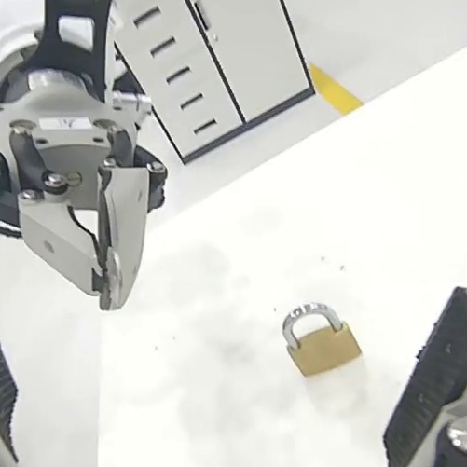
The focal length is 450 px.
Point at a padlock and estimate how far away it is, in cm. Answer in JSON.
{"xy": [321, 345], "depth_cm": 30.6}
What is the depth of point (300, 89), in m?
2.136
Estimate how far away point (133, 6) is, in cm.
170.5
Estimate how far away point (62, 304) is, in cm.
219.9
